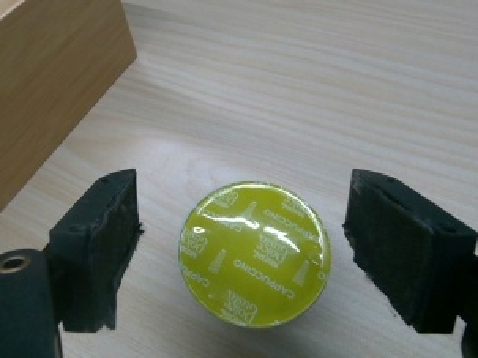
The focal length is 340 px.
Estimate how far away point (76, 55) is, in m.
0.185
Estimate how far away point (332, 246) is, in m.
0.152
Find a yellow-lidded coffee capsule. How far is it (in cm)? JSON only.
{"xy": [254, 253], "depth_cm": 11.7}
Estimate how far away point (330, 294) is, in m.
0.141
